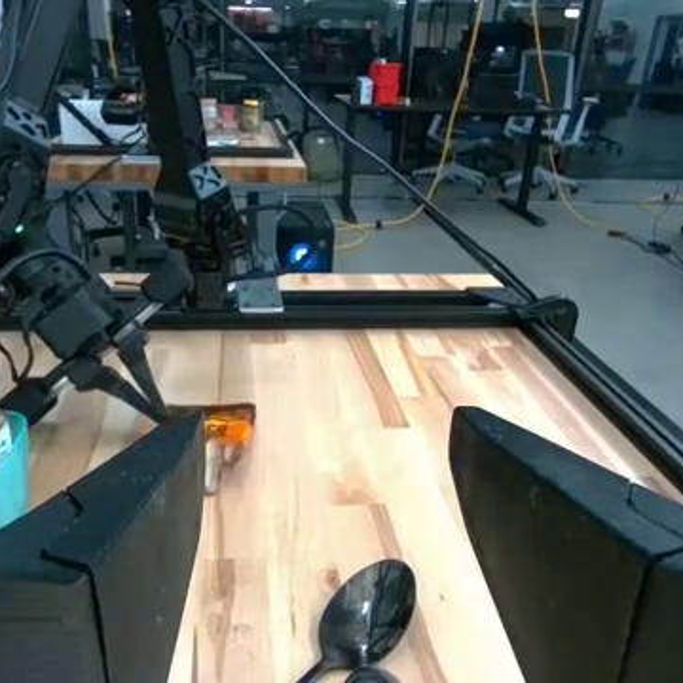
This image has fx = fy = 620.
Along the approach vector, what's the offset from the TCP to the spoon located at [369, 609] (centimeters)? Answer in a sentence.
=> The along-axis distance from the fingertips to the spoon located at [369, 609] works out to 17.5 cm.
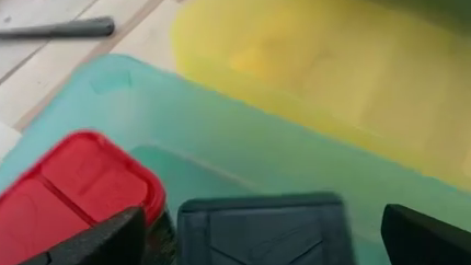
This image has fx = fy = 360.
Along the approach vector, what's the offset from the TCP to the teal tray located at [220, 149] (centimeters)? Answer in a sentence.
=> The along-axis distance from the fingertips to the teal tray located at [220, 149] works out to 11.0 cm.
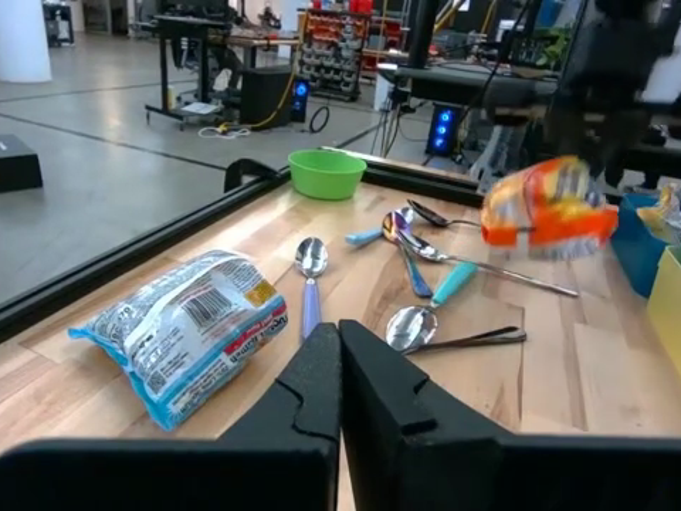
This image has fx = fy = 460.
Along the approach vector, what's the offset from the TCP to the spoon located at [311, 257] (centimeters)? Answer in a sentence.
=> The along-axis distance from the fingertips to the spoon located at [311, 257] works out to 36.5 cm.
